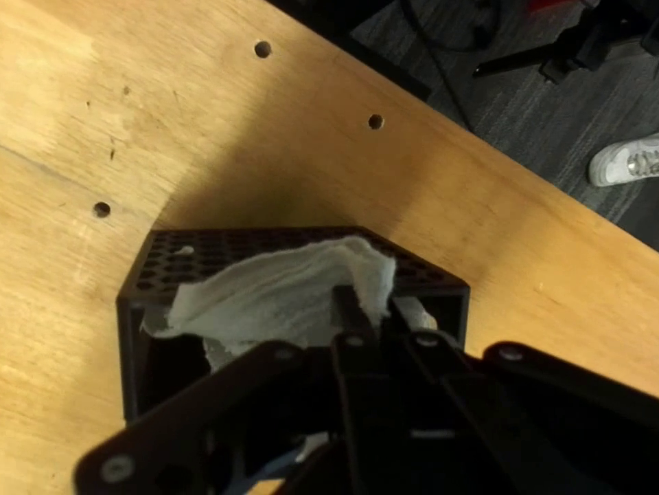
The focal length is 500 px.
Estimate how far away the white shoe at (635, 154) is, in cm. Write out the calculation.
Physical size ≈ 9.8 cm
Endpoints: (634, 140), (637, 180)
Size in the image = √((637 - 634)² + (180 - 140)²) = 40 px
Distance = focal length × physical size / size in the image = 500 × 9.8 / 40 = 122.5 cm
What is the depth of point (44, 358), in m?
0.31
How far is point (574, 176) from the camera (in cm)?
128.4
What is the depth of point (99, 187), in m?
0.29
